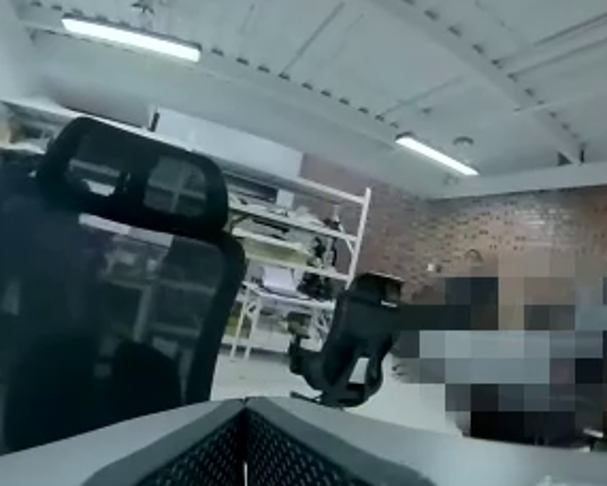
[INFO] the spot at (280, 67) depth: 287 centimetres
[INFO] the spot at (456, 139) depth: 300 centimetres
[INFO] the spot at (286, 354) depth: 318 centimetres
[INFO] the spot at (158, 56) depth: 278 centimetres
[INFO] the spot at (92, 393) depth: 43 centimetres
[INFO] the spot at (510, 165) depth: 367 centimetres
